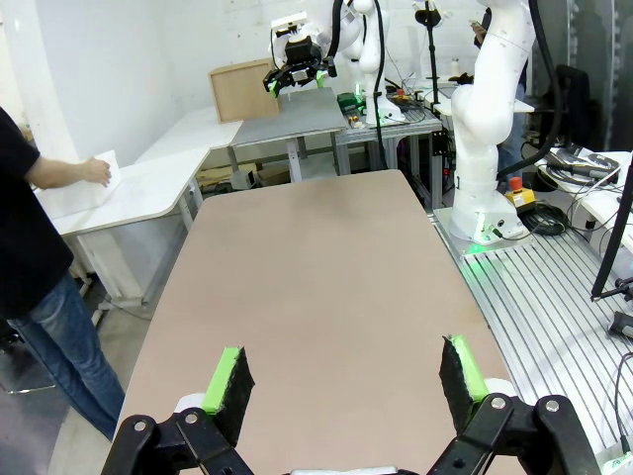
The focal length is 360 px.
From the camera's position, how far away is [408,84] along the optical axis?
98.60 inches

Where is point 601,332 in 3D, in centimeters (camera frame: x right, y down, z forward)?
(61.8, 18.8, 59.7)

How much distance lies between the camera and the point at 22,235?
70.7 centimetres

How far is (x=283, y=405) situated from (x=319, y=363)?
88 millimetres

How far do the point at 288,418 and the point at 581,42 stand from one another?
12.176 feet

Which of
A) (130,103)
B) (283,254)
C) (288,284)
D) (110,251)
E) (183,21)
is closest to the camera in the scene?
(288,284)

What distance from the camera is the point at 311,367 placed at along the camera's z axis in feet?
1.703

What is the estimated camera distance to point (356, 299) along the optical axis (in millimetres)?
625

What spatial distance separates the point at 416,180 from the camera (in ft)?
7.907

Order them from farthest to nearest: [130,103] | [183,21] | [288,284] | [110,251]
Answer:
[183,21], [130,103], [110,251], [288,284]

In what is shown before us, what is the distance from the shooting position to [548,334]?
63.5 centimetres

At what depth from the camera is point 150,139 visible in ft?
8.087

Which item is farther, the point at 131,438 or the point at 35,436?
the point at 35,436

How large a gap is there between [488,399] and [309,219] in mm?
792

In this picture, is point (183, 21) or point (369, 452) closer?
point (369, 452)

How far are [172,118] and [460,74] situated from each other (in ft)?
8.276

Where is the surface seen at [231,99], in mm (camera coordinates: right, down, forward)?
(-563, -941, 2129)

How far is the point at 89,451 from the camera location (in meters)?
1.248

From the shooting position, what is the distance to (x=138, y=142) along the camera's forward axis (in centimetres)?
226.4

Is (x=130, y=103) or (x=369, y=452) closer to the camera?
(x=369, y=452)

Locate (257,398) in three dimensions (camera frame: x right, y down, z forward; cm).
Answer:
(-9.0, 22.1, 48.3)

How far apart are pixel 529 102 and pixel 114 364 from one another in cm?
319.9

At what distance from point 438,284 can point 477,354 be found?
0.167 metres
